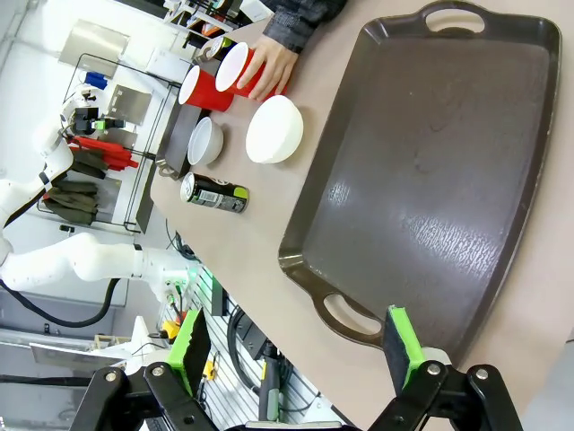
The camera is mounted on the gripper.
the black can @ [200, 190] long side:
12 centimeters
